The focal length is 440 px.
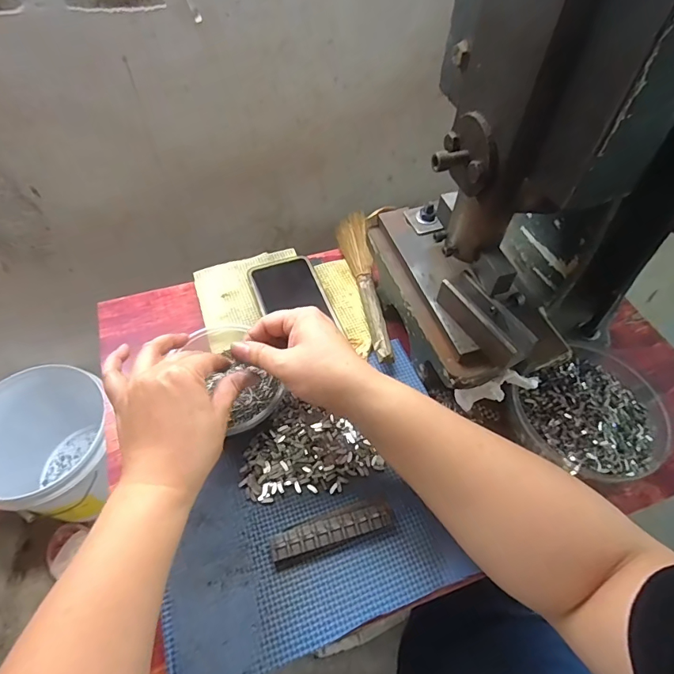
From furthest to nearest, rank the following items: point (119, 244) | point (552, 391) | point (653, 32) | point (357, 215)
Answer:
point (119, 244) > point (357, 215) > point (552, 391) > point (653, 32)

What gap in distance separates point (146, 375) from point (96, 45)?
0.402 m

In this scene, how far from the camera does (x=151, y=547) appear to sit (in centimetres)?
26.6

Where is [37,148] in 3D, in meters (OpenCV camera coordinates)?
(-0.373, -0.235, 0.552)

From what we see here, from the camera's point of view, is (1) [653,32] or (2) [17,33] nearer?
(1) [653,32]

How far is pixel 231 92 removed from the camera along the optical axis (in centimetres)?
53.5

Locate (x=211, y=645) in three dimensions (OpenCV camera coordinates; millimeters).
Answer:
(-92, 225, 322)

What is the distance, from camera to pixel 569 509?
11.88 inches

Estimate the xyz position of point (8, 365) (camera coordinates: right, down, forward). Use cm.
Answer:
(-66.1, 5.6, 88.9)

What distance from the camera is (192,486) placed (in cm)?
29.6

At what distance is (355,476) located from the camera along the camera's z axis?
394 millimetres

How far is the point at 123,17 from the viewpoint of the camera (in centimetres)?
46.5

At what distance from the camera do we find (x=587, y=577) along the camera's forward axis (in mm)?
295

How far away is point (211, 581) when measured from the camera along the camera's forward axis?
0.346 metres

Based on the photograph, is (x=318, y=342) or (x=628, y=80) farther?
(x=318, y=342)

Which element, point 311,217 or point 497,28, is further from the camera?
point 311,217

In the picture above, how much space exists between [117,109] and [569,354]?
1.870ft

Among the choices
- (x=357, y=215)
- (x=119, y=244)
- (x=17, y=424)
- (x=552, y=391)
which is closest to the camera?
(x=552, y=391)

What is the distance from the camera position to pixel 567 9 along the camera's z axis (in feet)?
0.737

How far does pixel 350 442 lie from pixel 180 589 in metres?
0.178

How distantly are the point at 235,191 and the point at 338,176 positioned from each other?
15.3cm

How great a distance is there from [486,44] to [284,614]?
425 mm

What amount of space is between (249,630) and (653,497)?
14.46 inches
